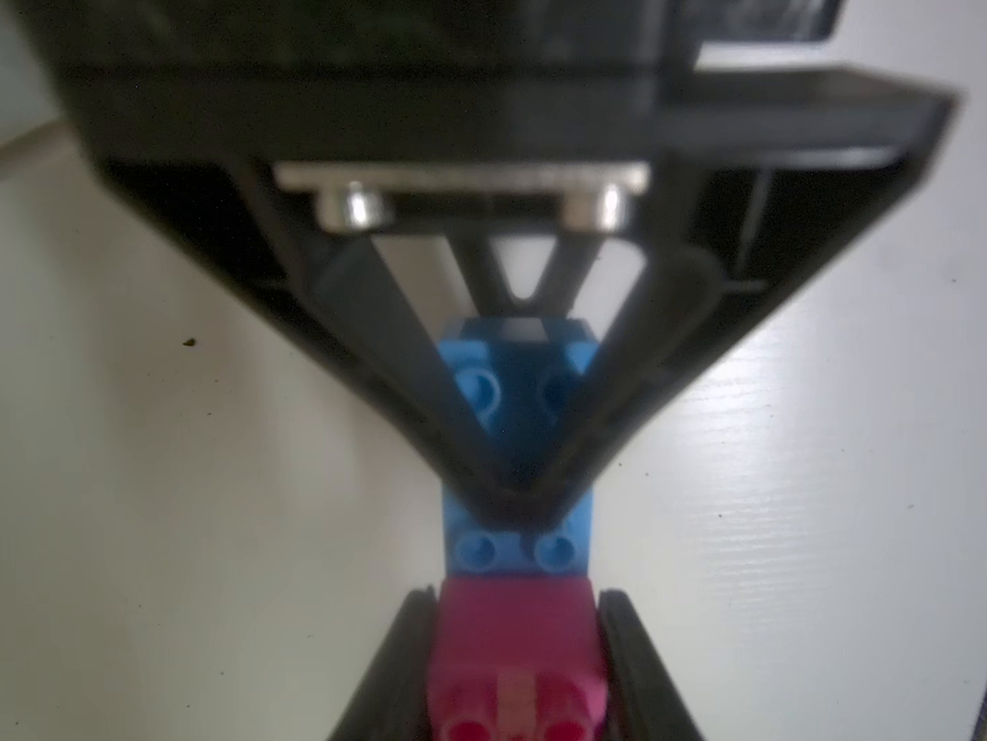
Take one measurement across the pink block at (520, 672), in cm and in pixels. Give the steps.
Real size ≈ 2.8 cm
Endpoints: (428, 672), (605, 672)
Apparent size = 605 - 428 = 177 px
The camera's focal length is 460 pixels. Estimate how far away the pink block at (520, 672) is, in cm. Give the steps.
Distance = focal length · real size / apparent size = 460 · 2.8 / 177 = 7.3 cm
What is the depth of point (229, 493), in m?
0.175
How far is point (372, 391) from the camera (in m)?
0.062
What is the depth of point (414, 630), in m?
0.080
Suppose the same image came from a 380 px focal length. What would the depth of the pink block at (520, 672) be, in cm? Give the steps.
Distance = focal length · real size / apparent size = 380 · 2.8 / 177 = 6.0 cm
